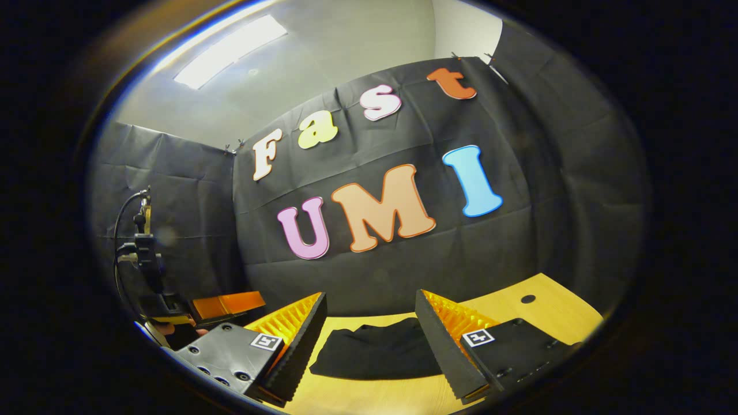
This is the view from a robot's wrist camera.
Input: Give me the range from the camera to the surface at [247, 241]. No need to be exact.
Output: Approximately 97cm.
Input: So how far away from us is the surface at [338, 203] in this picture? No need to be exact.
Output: 77cm from the camera.
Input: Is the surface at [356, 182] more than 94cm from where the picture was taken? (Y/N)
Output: N
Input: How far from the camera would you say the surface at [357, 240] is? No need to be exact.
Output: Depth: 75cm.
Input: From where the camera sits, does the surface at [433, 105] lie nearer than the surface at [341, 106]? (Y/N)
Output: Y
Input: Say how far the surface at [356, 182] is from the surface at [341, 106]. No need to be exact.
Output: They're about 47cm apart.
